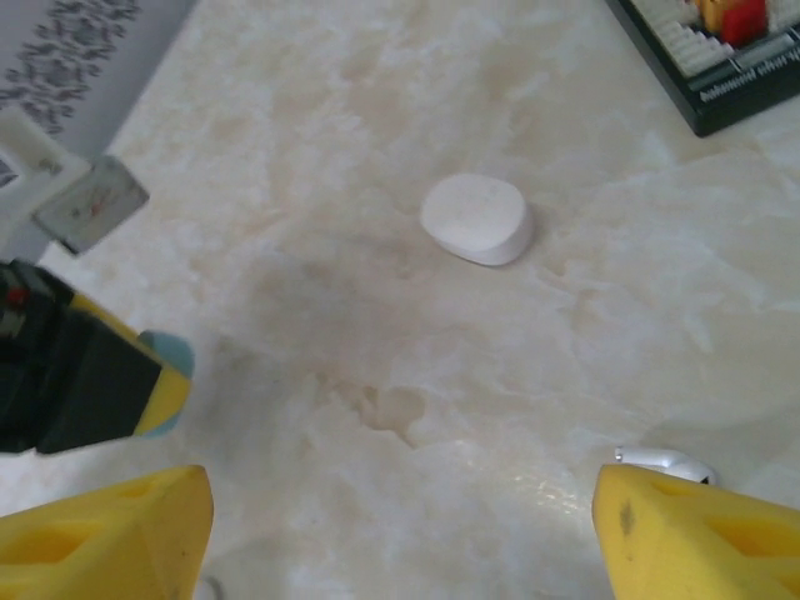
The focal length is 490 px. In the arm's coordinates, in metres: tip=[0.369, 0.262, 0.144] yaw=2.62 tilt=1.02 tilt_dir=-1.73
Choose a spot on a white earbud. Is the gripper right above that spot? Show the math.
White earbud: pixel (673, 463)
Going straight down, the gripper lands at: (566, 523)
Gap right in the image ≈ 0.043 m
Gap up in the image ≈ 0.018 m
Image right, in the arm's axes = (cos(yaw), sin(yaw)) = (cos(2.62), sin(2.62)) = (-0.867, 0.498)
Image up, in the arm's axes = (-sin(yaw), cos(yaw)) = (-0.498, -0.867)
Move = gap right · image right + gap up · image up = 0.043 · (-0.867, 0.498) + 0.018 · (-0.498, -0.867) = (-0.046, 0.006) m
Goal = tip + move = (0.369, 0.262) + (-0.046, 0.006) = (0.323, 0.268) m
Length of the move = √((-0.046)² + 0.006²) = 0.046 m
Lined up (within 0.02 m)? 0.046 ≥ 0.02, so no
